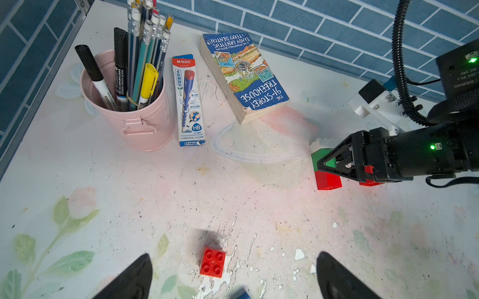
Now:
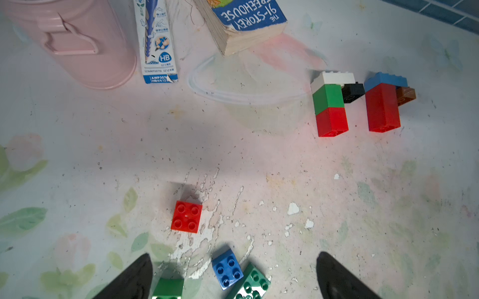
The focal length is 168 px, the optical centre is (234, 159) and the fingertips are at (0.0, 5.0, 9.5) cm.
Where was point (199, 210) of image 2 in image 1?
[223, 257]
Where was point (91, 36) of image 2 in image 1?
[154, 124]
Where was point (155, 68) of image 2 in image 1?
[189, 136]
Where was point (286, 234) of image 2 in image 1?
[293, 279]
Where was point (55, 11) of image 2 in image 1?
[138, 115]
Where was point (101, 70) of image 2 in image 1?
[152, 140]
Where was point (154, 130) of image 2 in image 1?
[184, 184]
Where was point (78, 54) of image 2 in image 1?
[141, 134]
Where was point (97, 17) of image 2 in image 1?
[161, 112]
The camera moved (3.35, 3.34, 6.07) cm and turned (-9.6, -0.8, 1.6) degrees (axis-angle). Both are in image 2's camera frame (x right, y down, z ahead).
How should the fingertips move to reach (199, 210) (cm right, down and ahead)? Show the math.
Same point in image 1: (223, 257)
Lens distortion: small
With the camera's turn undone = (223, 257) rotated by (9.6, 0.8, -1.6) degrees = (228, 222)
Disparity in x = 228 − 199 = 29 px
Pixels from centre = 228 − 234 = -6 px
Depth = (focal length × move right − pixels from centre × move ahead) ÷ disparity = (168 × 3.35 − (-6) × 6.07) ÷ 29 = (562.8 − (-36.42)) ÷ 29 = 599.22 ÷ 29 = 20.7 cm
Right of the camera ≈ -4.3 cm
Down from the camera ≈ 5.8 cm
From the fingertips = (right, down, depth) − fingertips = (-4.3, 5.8, 20.7) − (0.0, 5.0, 9.5) = (-4.3, 0.8, 11.2) cm
Between the fingers? no
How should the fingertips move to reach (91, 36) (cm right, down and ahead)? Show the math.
Same point in image 1: (154, 124)
Lens distortion: small
With the camera's turn undone = (154, 124) rotated by (9.6, 0.8, -1.6) degrees = (152, 96)
Disparity in x = 152 − 91 = 61 px
Pixels from centre = 152 − 234 = -82 px
Depth = (focal length × move right − pixels from centre × move ahead) ÷ disparity = (168 × 3.35 − (-82) × 6.07) ÷ 61 = (562.8 − (-497.74)) ÷ 61 = 1060.54 ÷ 61 = 17.4 cm
Right of the camera ≈ -14.7 cm
Down from the camera ≈ -12.0 cm
From the fingertips = (right, down, depth) − fingertips = (-14.7, -12.0, 17.4) − (0.0, 5.0, 9.5) = (-14.7, -17.0, 7.9) cm
Between the fingers? no
